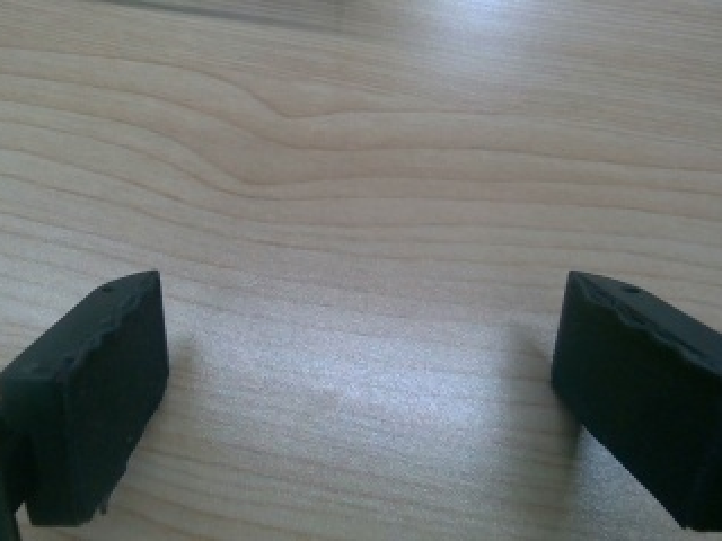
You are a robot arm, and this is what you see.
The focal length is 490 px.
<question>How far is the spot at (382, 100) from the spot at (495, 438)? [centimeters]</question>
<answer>9.6</answer>
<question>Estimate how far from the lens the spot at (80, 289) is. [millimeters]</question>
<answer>111</answer>
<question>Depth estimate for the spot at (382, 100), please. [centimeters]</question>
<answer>14.4</answer>
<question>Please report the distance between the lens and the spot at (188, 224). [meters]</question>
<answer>0.121</answer>
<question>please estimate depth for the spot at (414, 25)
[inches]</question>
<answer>6.3</answer>
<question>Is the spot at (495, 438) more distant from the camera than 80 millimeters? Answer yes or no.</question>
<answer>yes</answer>
